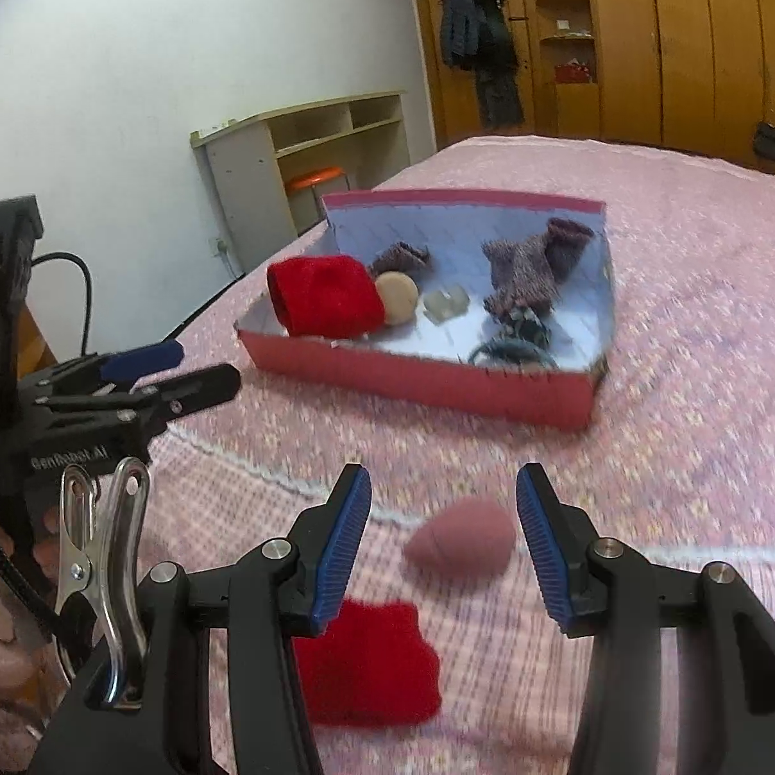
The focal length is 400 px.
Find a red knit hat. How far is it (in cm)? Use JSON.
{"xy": [324, 298], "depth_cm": 27.6}
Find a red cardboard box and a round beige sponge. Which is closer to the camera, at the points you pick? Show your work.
Red cardboard box: at (420, 384), depth ≈ 25.2 cm
Round beige sponge: at (398, 299), depth ≈ 31.0 cm
Compare the depths: 25.2 < 31.0
Closer to the camera: red cardboard box
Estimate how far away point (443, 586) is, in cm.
17.8
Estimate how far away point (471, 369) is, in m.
0.226
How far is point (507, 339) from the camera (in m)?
0.262
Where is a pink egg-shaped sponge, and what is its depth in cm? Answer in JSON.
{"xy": [462, 541], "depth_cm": 16.7}
